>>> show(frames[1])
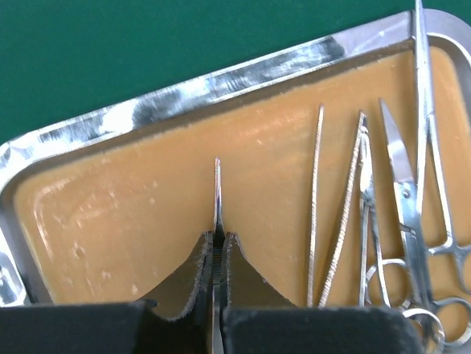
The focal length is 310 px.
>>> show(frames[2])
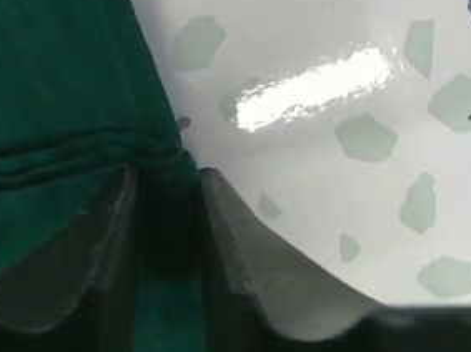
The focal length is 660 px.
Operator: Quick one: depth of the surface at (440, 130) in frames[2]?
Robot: 16.6 cm from the camera.
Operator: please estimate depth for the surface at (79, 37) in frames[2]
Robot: Depth: 13.8 cm.
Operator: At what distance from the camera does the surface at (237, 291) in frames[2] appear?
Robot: Depth: 8.2 cm.
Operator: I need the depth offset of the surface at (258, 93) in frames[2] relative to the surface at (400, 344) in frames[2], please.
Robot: About 12.1 cm further away.
